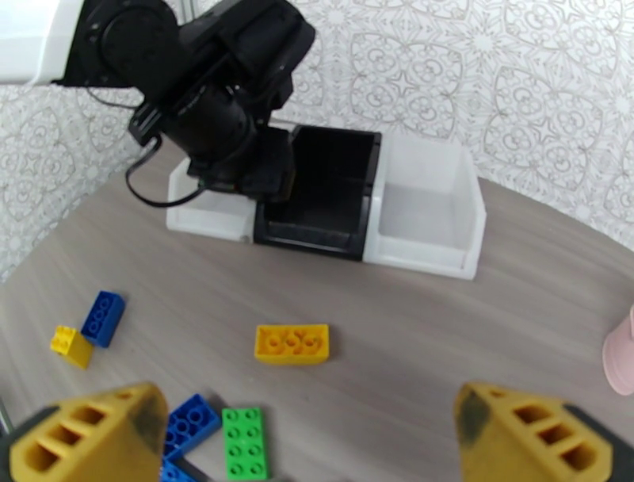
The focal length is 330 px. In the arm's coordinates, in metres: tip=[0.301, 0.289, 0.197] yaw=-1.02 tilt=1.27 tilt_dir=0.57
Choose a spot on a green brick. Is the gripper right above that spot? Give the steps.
Green brick: pixel (244, 441)
Spot straight below the gripper: (333, 468)
Error right in the picture ≈ -0.070 m
Error up in the picture ≈ 0.018 m
Picture right, in the arm's axes = (cos(yaw), sin(yaw)) = (cos(-1.02), sin(-1.02)) = (0.523, -0.852)
Picture up, in the arm's axes = (-sin(yaw), cos(yaw)) = (0.852, 0.523)
Move = error right × picture right + error up × picture up = -0.070 × (0.523, -0.852) + 0.018 × (0.852, 0.523) = (-0.021, 0.069) m
Goal = tip + move = (0.301, 0.289) + (-0.021, 0.069) = (0.280, 0.358) m
Length of the move = √((-0.021)² + 0.069²) = 0.072 m
Lined up (within 0.02 m)? 0.072 ≥ 0.02, so no
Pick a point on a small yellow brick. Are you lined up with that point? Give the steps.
Small yellow brick: pixel (71, 346)
Spot straight below the gripper: (333, 468)
Error right in the picture ≈ -0.269 m
Error up in the picture ≈ 0.080 m
Picture right, in the arm's axes = (cos(yaw), sin(yaw)) = (cos(-1.02), sin(-1.02)) = (0.523, -0.852)
Picture up, in the arm's axes = (-sin(yaw), cos(yaw)) = (0.852, 0.523)
Move = error right × picture right + error up × picture up = -0.269 × (0.523, -0.852) + 0.080 × (0.852, 0.523) = (-0.073, 0.271) m
Goal = tip + move = (0.301, 0.289) + (-0.073, 0.271) = (0.228, 0.560) m
Length of the move = √((-0.073)² + 0.271²) = 0.281 m
Lined up (within 0.02 m)? 0.281 ≥ 0.02, so no
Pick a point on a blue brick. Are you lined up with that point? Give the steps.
Blue brick: pixel (189, 424)
Spot straight below the gripper: (333, 468)
Error right in the picture ≈ -0.120 m
Error up in the picture ≈ 0.029 m
Picture right, in the arm's axes = (cos(yaw), sin(yaw)) = (cos(-1.02), sin(-1.02)) = (0.523, -0.852)
Picture up, in the arm's axes = (-sin(yaw), cos(yaw)) = (0.852, 0.523)
Move = error right × picture right + error up × picture up = -0.120 × (0.523, -0.852) + 0.029 × (0.852, 0.523) = (-0.038, 0.117) m
Goal = tip + move = (0.301, 0.289) + (-0.038, 0.117) = (0.263, 0.406) m
Length of the move = √((-0.038)² + 0.117²) = 0.123 m
Lined up (within 0.02 m)? 0.123 ≥ 0.02, so no
